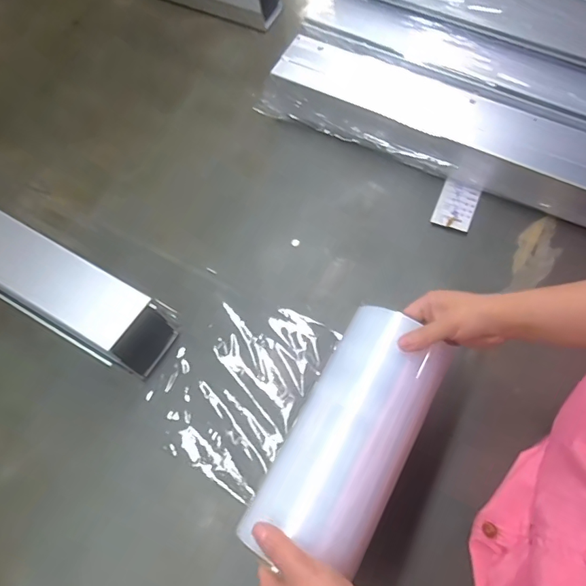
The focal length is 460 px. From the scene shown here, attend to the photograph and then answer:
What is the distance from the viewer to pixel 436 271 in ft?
2.022

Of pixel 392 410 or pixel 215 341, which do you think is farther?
pixel 215 341

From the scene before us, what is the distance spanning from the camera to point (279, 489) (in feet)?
1.321

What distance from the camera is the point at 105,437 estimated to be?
590 mm

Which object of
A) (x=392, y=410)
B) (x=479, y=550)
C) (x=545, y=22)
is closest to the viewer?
(x=479, y=550)

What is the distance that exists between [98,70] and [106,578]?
74.7 centimetres

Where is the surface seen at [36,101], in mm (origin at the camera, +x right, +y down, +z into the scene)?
(-405, -310, 798)

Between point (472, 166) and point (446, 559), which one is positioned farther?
point (472, 166)

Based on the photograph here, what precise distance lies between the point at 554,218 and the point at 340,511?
487mm

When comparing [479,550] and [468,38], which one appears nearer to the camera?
[479,550]

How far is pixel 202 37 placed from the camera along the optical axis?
82.4 centimetres

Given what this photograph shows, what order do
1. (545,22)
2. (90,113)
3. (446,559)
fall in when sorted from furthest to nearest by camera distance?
1. (90,113)
2. (545,22)
3. (446,559)

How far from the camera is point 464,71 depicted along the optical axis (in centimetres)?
61.7

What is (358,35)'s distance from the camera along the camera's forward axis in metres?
0.665

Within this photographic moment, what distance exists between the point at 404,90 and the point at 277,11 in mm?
356

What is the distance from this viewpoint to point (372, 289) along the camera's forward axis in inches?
24.67

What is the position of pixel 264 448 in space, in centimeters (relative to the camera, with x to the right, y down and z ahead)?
(-2.9, 18.1, 55.2)

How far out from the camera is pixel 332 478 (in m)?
0.394

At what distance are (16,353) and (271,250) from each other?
1.144 ft

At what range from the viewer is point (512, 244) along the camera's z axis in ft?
1.995

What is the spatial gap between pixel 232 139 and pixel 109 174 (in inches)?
7.50

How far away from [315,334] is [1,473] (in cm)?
39.2

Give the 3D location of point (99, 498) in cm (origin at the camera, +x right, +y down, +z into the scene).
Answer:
(-21.4, 23.3, 56.2)
